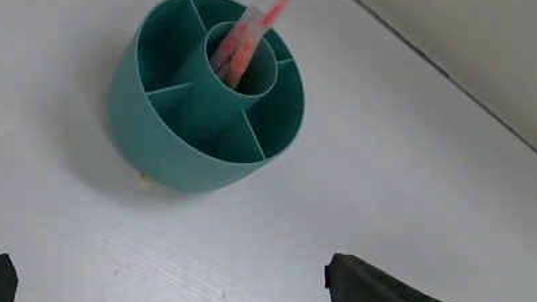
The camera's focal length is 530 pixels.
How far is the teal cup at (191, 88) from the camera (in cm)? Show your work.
Physical size ~ 14.9 cm
Endpoints: (126, 49), (288, 146)
Size in pixels = sqrt((288 - 126)**2 + (146 - 49)**2) = 189 px
Depth = focal length * physical size / size in pixels = 530 * 14.9 / 189 = 41.8 cm
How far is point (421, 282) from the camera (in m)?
0.563
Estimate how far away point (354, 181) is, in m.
0.562
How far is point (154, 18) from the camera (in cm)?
41.1
